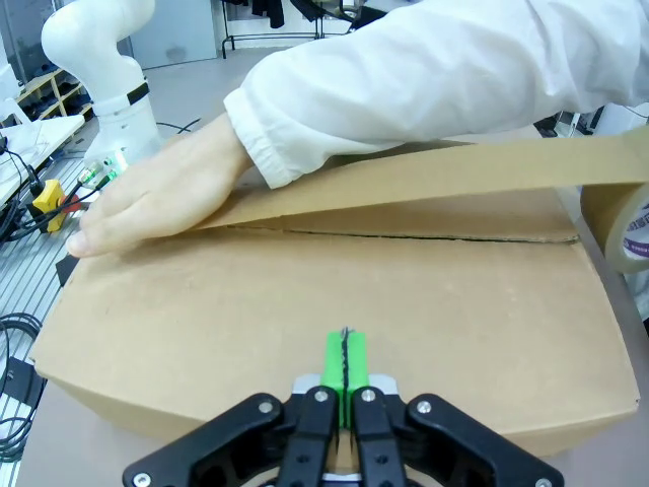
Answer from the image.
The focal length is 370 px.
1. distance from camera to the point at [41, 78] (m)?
Estimated at 1.935 meters.
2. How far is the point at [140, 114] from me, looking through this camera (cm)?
Estimated at 58.4 centimeters.
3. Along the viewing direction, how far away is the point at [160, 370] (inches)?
Its depth is about 6.0 inches.
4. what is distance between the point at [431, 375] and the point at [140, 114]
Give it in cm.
I'd say 66.3 centimeters.
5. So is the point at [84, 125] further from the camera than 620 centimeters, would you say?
No
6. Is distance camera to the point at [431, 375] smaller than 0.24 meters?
Yes
